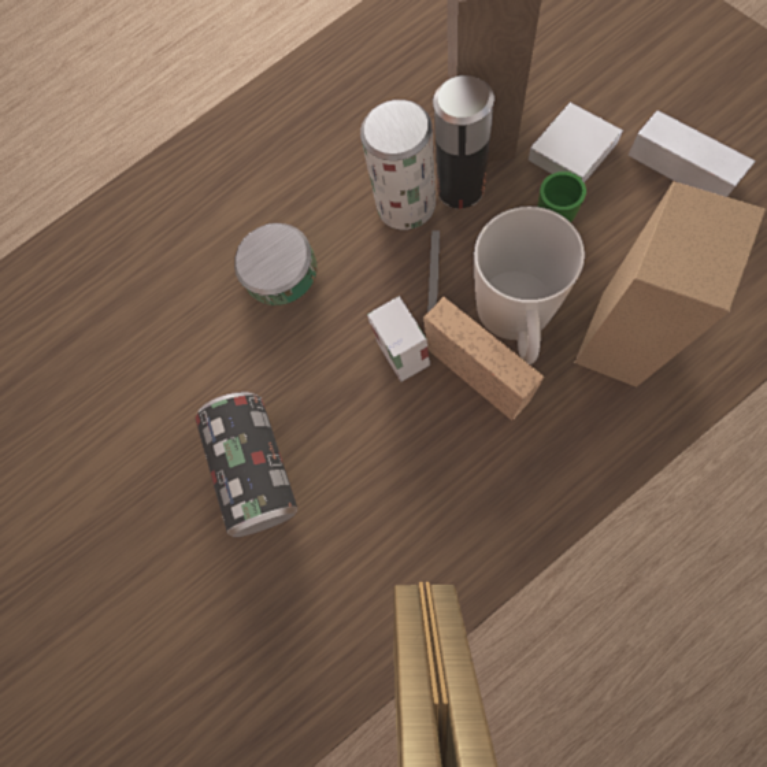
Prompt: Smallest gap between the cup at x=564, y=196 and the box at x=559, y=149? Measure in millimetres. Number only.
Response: 12

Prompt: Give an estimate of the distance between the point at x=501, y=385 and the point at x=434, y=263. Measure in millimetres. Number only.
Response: 176

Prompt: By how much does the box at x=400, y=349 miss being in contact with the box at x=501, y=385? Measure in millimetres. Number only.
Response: 7

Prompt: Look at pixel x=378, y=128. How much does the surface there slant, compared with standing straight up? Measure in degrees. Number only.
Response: 90

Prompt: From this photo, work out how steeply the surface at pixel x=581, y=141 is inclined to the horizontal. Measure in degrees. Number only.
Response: 0

